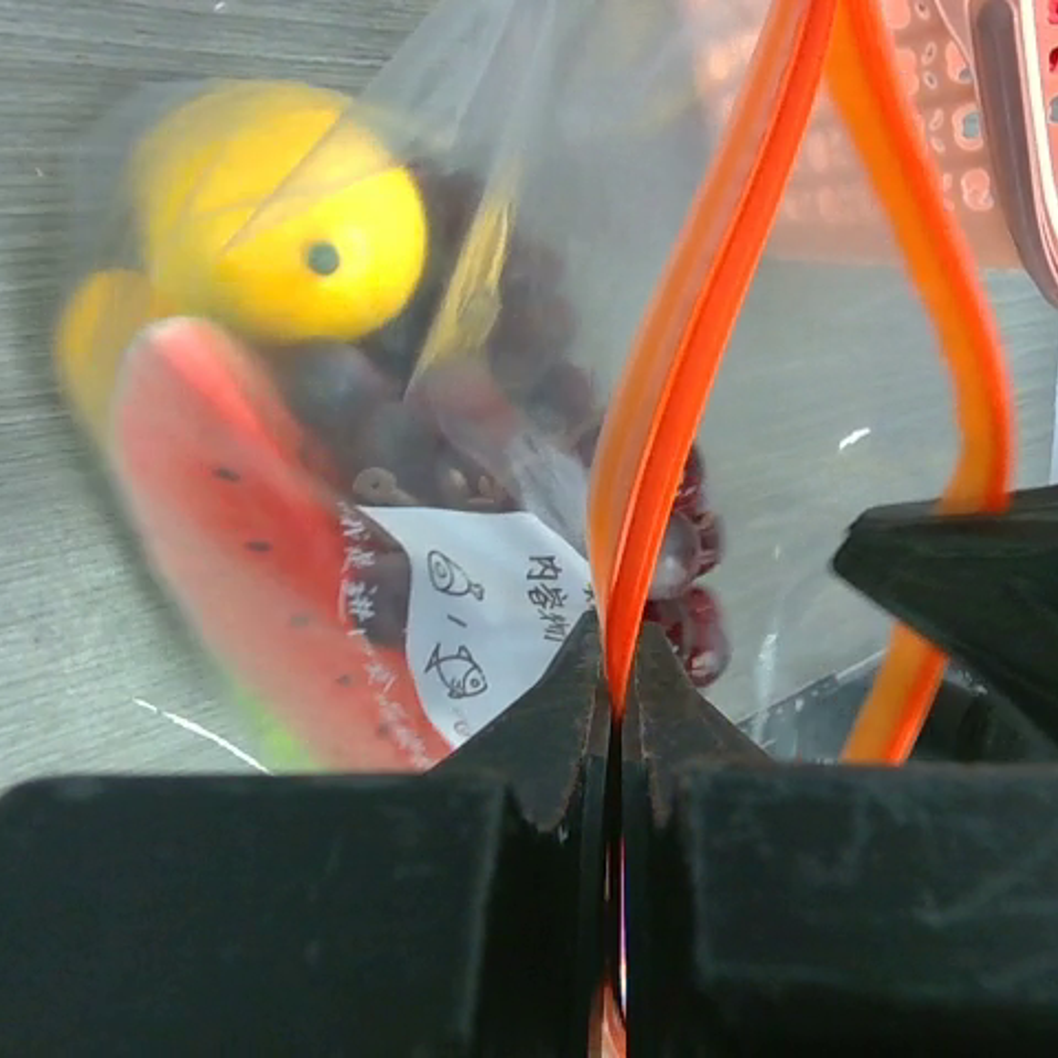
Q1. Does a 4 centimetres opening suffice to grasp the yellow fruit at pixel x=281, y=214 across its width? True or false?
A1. false

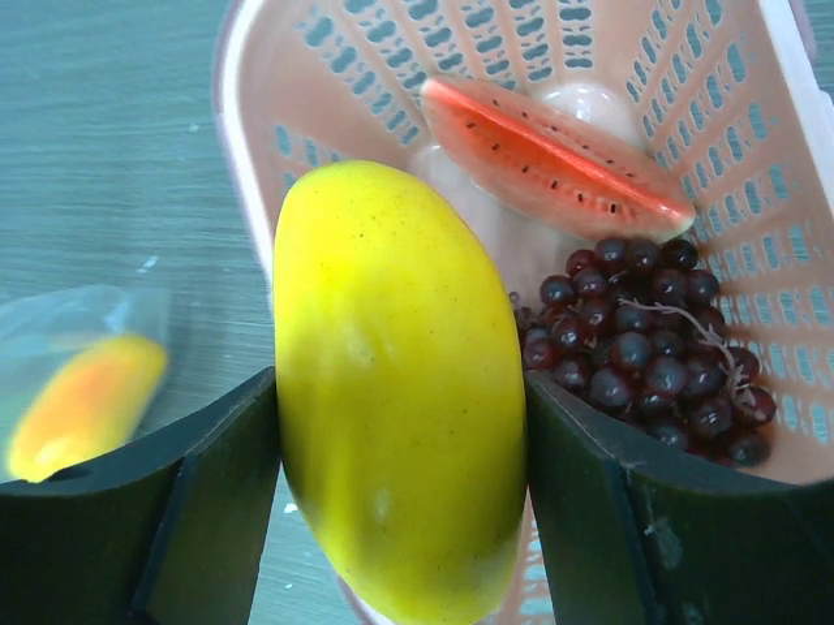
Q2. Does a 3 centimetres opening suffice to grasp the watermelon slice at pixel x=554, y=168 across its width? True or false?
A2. false

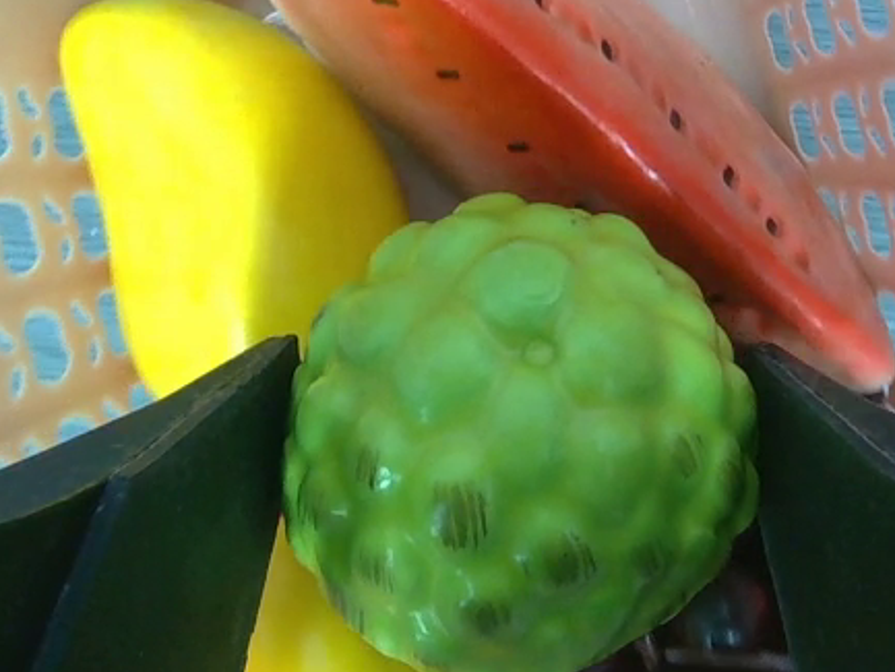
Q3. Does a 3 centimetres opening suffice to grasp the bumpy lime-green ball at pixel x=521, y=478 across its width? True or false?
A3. false

